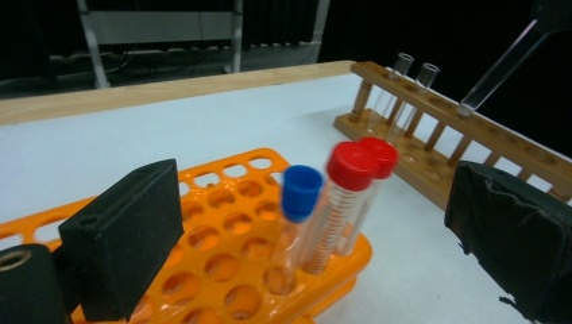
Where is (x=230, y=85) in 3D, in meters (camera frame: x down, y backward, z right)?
(-0.125, -0.476, -0.091)

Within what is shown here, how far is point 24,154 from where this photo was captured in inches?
10.38

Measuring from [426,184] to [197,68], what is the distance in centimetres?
189.6

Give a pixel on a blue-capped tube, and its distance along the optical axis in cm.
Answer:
(301, 195), 11.2 cm

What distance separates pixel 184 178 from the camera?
204mm

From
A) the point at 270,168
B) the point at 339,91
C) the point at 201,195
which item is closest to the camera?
the point at 201,195

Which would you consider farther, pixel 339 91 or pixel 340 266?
pixel 339 91

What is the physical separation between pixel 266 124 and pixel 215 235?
0.209 meters

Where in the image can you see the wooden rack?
(431, 132)

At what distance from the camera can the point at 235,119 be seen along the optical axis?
362 millimetres

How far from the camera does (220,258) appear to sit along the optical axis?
0.541 ft

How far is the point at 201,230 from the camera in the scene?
0.175 m

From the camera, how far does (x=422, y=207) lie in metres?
0.290

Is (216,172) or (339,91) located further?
(339,91)

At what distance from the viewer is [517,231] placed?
6.5 centimetres

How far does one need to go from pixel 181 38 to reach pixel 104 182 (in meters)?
1.577

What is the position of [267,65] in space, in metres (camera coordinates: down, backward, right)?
(-0.706, -2.129, -0.133)

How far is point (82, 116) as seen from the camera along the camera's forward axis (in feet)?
1.049

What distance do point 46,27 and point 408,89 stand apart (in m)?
2.039
